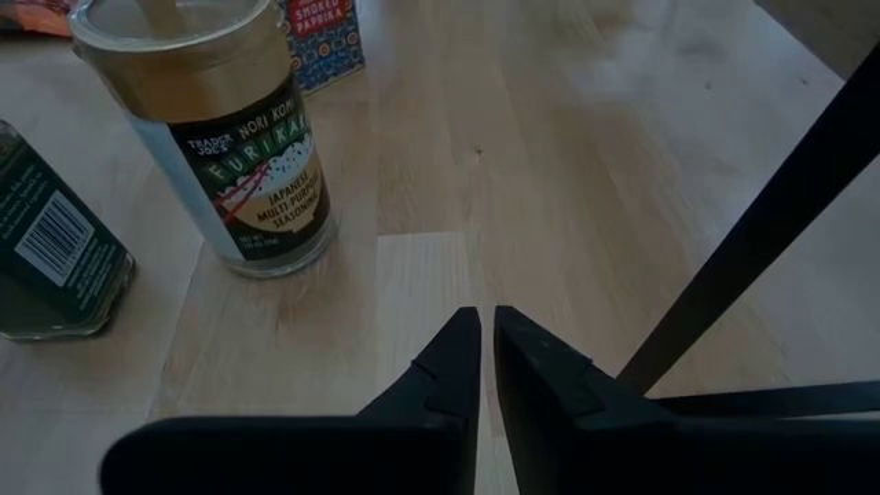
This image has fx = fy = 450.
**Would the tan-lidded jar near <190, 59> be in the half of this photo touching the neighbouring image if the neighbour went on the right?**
no

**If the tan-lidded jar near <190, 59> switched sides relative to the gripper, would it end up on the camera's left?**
no

